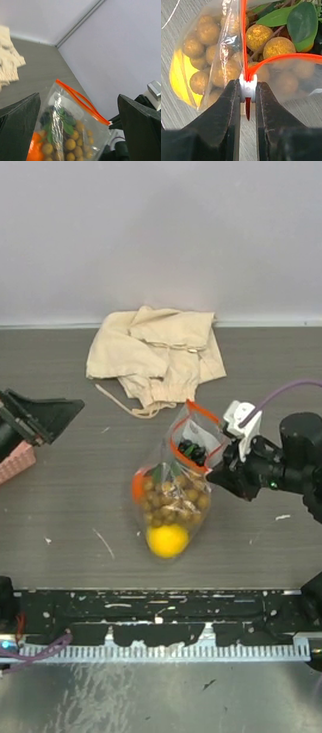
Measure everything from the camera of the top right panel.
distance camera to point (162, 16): 16.0 inches
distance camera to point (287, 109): 14.3 inches
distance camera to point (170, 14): 16.0 inches
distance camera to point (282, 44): 8.1 inches
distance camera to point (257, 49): 8.7 inches
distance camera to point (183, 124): 14.9 inches
